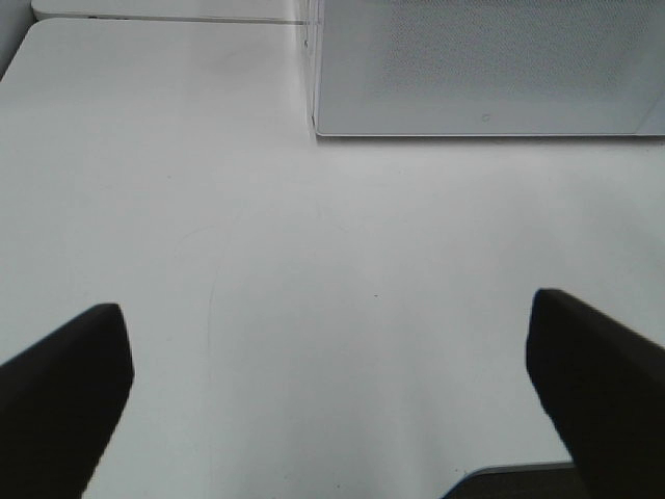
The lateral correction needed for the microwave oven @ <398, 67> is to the right.
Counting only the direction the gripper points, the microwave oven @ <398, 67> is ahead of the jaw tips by 0.394 m.
